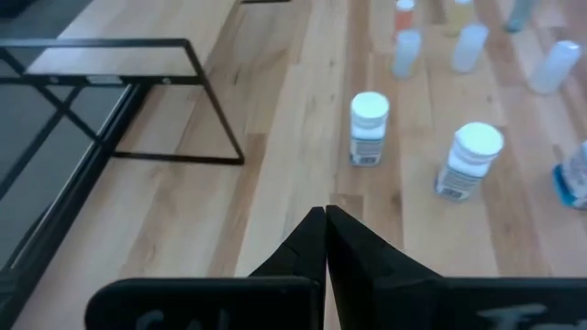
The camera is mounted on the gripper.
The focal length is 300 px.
Prompt: Give the 3D distance separating point (517, 272) and point (394, 73). Reply in plain English.
Response: approx 0.302 m

Prompt: Point (517, 272) vs point (18, 186), which is nearer the lens? Reply in plain English.
Response: Point (517, 272) is the nearer one.

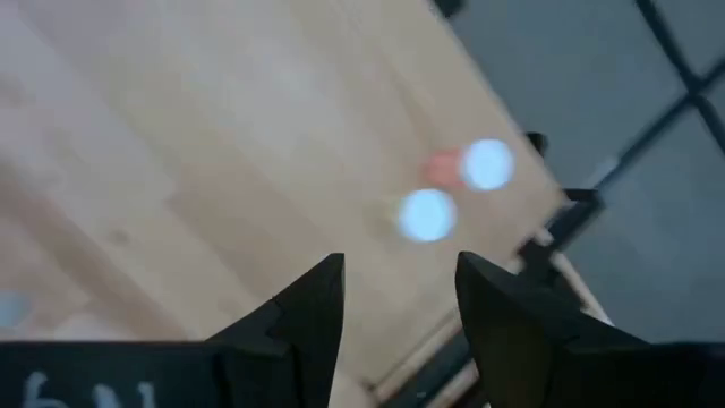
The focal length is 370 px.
Prompt: Give the 3D distance separating point (590, 260) and point (499, 270). Reply in plain English.
Response: approx 1.459 m

Prompt: Point (590, 260) vs point (551, 228), which is nearer the lens? Reply in plain English.
Response: Point (551, 228) is the nearer one.

